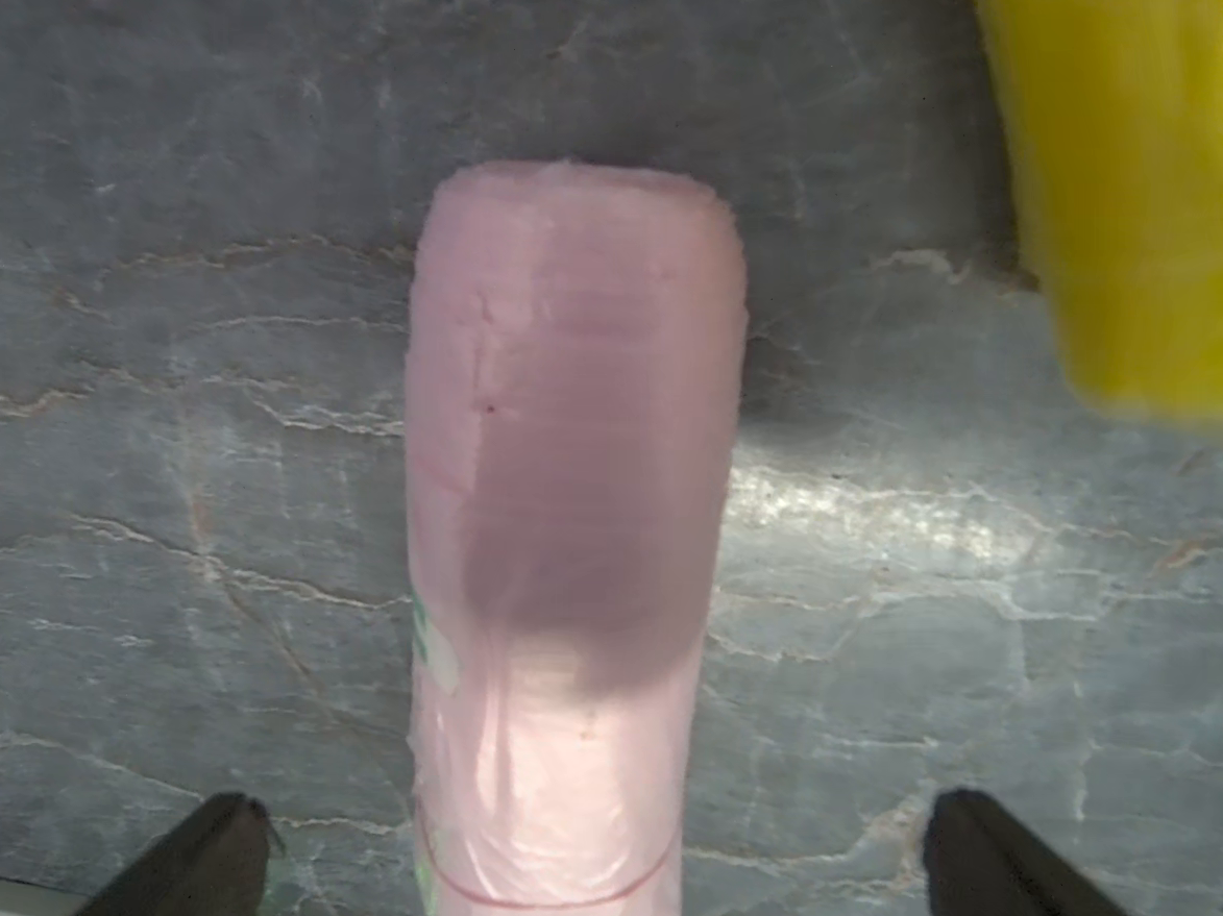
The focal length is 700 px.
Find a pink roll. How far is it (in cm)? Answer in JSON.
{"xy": [570, 574], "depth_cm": 9.4}
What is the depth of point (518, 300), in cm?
8.3
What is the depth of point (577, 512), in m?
0.091
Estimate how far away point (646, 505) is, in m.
0.092
